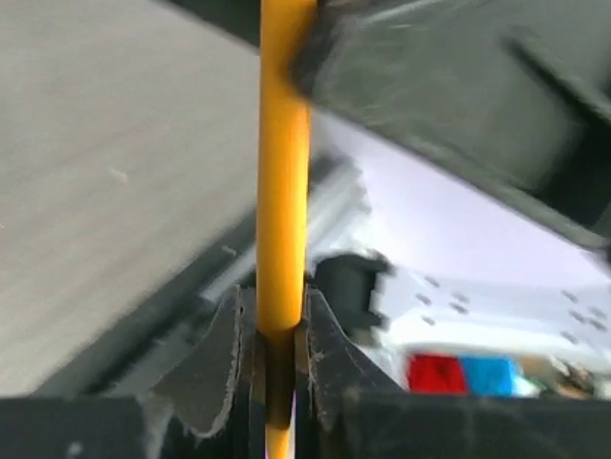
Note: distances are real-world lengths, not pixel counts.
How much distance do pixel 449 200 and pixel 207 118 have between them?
38.0 centimetres

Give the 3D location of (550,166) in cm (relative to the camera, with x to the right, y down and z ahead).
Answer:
(5.2, -1.3, 12.3)

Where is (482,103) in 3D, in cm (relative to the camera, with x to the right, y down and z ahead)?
(3.1, -2.2, 10.0)

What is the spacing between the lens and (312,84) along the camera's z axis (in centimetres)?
7.8

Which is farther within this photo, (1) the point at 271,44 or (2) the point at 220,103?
(2) the point at 220,103

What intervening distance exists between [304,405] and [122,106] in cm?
42.5

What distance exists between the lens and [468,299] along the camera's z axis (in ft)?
1.578

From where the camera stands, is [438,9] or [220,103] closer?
[438,9]

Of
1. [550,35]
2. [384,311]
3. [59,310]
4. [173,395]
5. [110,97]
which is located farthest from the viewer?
[384,311]

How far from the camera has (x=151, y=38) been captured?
0.492 meters

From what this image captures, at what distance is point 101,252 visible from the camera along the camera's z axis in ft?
1.422

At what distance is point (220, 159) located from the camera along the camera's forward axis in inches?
22.33

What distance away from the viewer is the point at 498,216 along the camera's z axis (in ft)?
2.515

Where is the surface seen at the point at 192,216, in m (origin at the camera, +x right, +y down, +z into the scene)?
(-0.104, -0.012, 0.528)

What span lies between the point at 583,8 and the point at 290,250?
0.066 m

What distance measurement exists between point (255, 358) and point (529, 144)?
2.67 inches

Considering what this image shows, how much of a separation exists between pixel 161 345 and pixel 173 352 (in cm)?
1.6

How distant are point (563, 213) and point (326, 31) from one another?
2.85 inches

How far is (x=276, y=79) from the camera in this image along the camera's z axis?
88 mm

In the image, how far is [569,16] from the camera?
99 mm

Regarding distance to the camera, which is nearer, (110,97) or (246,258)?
(110,97)

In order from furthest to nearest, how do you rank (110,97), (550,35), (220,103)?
(220,103)
(110,97)
(550,35)

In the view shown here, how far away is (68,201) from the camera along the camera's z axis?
0.409 metres
